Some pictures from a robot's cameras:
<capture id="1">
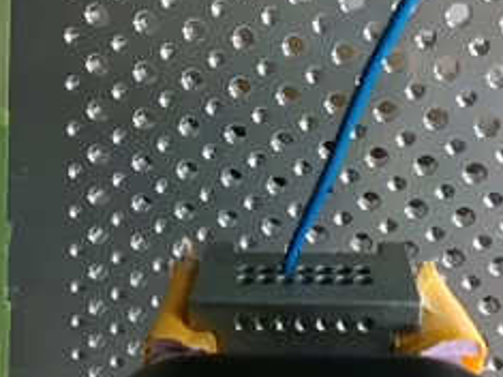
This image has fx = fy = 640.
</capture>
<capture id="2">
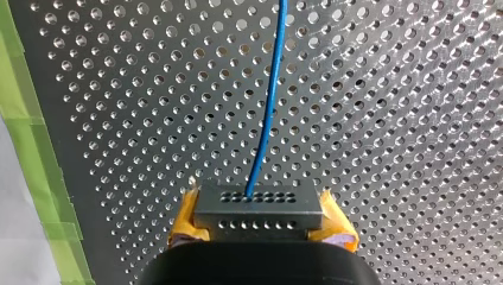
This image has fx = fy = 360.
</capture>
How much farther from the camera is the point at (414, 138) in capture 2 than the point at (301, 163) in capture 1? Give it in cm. 7.1 centimetres.
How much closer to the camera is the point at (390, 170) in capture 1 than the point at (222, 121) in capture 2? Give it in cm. 7.8 centimetres.
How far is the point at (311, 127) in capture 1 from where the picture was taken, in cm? 26.5 centimetres.
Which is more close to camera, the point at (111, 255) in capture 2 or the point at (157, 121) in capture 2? The point at (157, 121) in capture 2.
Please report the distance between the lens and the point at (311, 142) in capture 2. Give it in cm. 35.0 centimetres.
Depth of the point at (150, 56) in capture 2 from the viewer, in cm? 31.6 centimetres.
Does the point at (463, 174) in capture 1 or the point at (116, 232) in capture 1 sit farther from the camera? The point at (116, 232) in capture 1.
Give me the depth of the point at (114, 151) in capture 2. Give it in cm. 36.0 centimetres.
